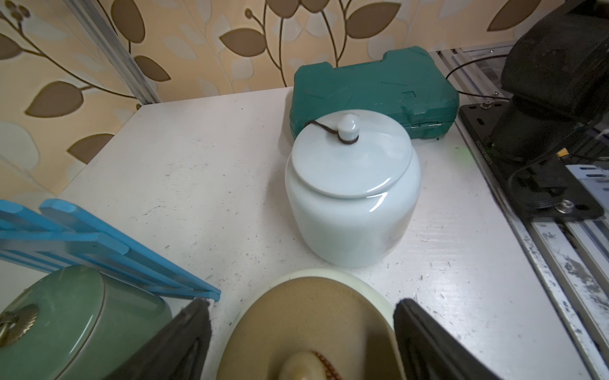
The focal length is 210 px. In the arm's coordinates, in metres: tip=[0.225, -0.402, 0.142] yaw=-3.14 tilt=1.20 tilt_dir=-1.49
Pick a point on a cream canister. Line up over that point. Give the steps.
Cream canister: at (306, 332)
Going straight down, the gripper lands at: (310, 319)
Offset right in the picture ≈ -0.002 m
Offset up in the picture ≈ -0.006 m
Picture right, in the arm's axes = (cos(yaw), sin(yaw)) = (cos(-3.14), sin(-3.14)) = (-1.000, -0.002)
Picture up, in the arm's axes = (-sin(yaw), cos(yaw)) = (0.002, -1.000)
Move = offset right × picture right + offset up × picture up = -0.002 × (-1.000, -0.002) + (-0.006) × (0.002, -1.000) = (0.002, 0.006) m
Goal = tip + move = (0.225, -0.402) + (0.002, 0.006) = (0.227, -0.396) m
Distance to move = √(0.002² + 0.006²) = 0.006 m
Lined up already (within 0.02 m)? 0.006 < 0.02, so yes
